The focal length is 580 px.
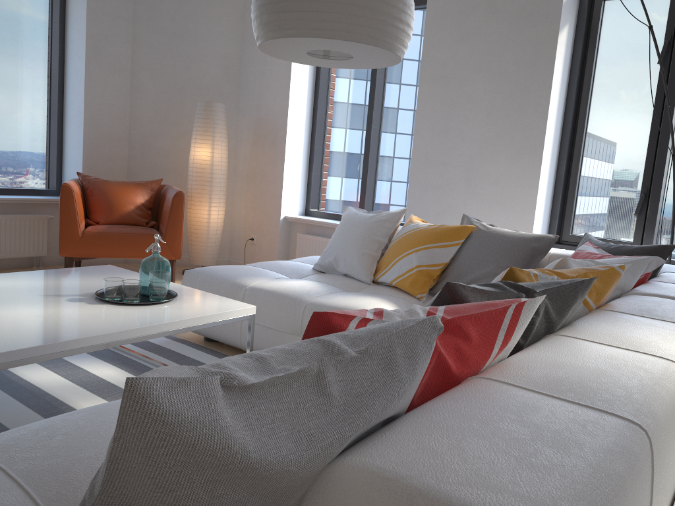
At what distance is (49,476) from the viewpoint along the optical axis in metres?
1.09

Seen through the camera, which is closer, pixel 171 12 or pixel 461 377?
pixel 461 377

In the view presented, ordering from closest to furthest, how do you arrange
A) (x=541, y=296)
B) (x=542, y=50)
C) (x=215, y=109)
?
(x=541, y=296)
(x=542, y=50)
(x=215, y=109)

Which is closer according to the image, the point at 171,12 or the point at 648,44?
the point at 648,44

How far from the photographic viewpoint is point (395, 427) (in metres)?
0.74

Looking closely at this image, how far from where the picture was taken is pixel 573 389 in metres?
0.92

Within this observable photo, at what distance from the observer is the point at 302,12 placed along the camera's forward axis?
190 centimetres

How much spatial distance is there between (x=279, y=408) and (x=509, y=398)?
1.28 ft

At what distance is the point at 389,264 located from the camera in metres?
3.22

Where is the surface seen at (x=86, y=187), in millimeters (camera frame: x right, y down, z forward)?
(-2009, -525, 4681)

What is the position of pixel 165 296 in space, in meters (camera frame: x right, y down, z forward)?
(-0.71, 0.18, 2.41)

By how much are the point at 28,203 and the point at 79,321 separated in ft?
11.5

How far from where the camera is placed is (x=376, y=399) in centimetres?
71

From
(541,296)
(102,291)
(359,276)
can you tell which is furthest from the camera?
(359,276)

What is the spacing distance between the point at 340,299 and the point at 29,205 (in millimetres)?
3487

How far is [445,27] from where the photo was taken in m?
4.26

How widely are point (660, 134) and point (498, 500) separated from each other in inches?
152

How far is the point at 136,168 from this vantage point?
18.2 ft

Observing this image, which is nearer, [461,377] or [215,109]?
[461,377]

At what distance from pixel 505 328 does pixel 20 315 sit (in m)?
1.72

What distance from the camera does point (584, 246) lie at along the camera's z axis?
2.64 m

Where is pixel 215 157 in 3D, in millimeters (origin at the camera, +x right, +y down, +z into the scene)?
(-1067, -836, 5129)

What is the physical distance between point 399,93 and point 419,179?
3.35ft
